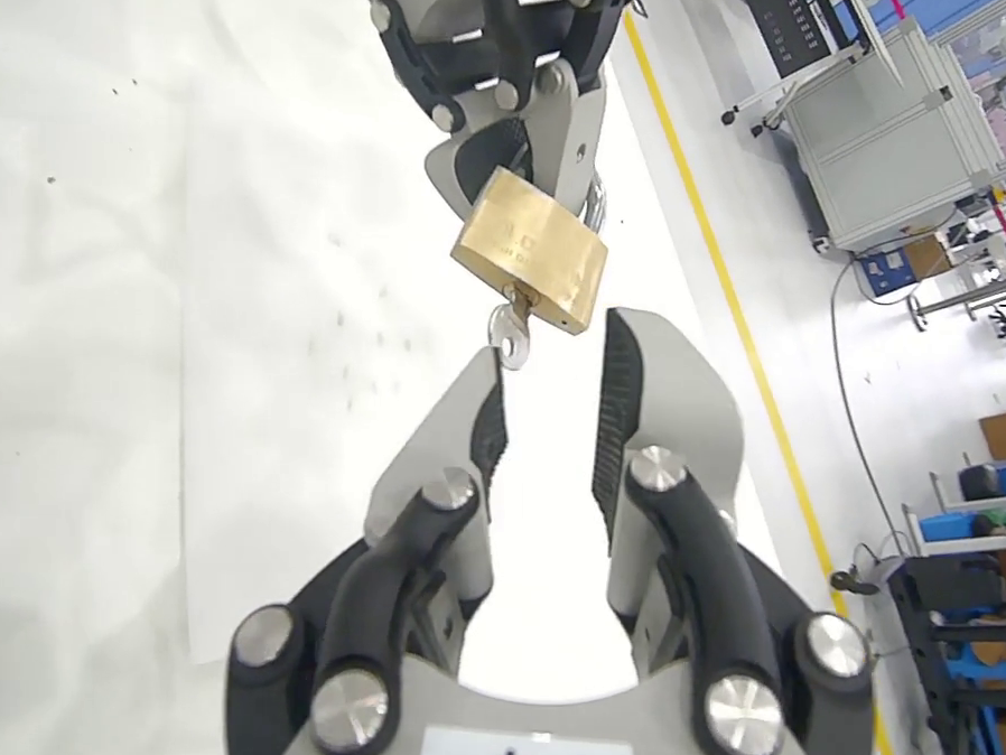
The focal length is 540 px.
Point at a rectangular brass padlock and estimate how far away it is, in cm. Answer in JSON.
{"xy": [519, 238], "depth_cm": 14.4}
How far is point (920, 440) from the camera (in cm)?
298.7
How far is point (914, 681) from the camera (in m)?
2.117
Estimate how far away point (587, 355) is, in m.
0.406
